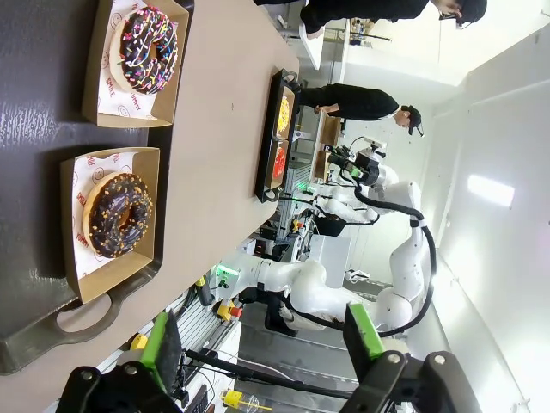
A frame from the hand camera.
Estimate, in the real 3D scene, the distance from the drizzled chocolate donut @ column 148, row 48 to the spot at pixel column 471, row 252. Give it in metres. A rough figure will do. Leave out the unit.
=> 3.5
Between the spot at pixel column 471, row 252 and the dark sprinkled donut @ column 118, row 216, which is at greater depth?
=> spot at pixel column 471, row 252
Measure how far the dark sprinkled donut @ column 118, row 216 and the spot at pixel column 284, row 242 are from each other. Give it in metres. A rough figure will do. Leave out the unit.
=> 2.6
the drizzled chocolate donut @ column 148, row 48 further from lens than the spot at pixel column 177, row 110
=> No.
Checking: how far is the spot at pixel column 506, row 368 from my camera right now? Give it in metres. A rough figure will do. Leave out the unit.
=> 1.7
nearer the camera? the spot at pixel column 284, row 242 or the spot at pixel column 119, row 121
=> spot at pixel column 119, row 121
I'd like the distance from the camera to the spot at pixel column 424, row 25. Give it in metres. A rough figure will do. Leave out the unit.
=> 3.4
